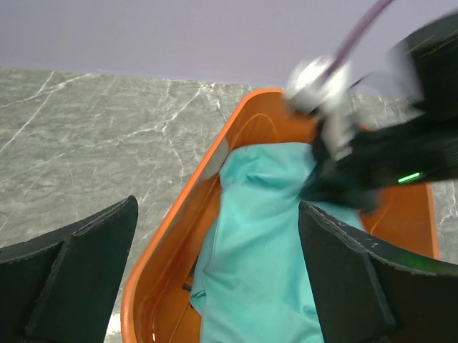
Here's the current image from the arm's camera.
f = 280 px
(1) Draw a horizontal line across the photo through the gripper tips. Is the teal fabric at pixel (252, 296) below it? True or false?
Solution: true
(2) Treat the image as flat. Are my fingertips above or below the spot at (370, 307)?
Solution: above
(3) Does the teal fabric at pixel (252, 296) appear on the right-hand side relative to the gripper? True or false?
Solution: true
